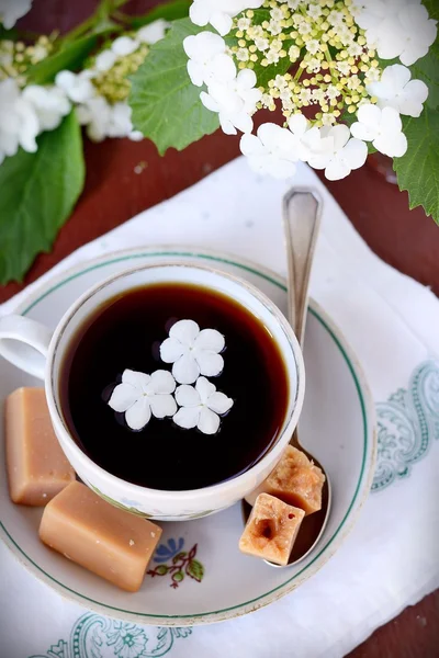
**real length of the square caramel candy @ (99,535), in cm? A rough figure will do. Don't use digits.**
Four centimetres.

**I need the width of the square caramel candy @ (99,535). (Unit: cm) A rough figure will do. Don't use digits.**
Two centimetres.

**Range to the square caramel candy @ (99,535), in cm? A rough figure will do. Don't use digits.**
Thirty-six centimetres.

**Tell me how far into the scene the cup rim sits, measured from the camera. (Unit: cm) A rough figure will do. Don't use digits.**
Thirty-four centimetres.

**Does the cup rim have a width larger than 3 centimetres?**
Yes.

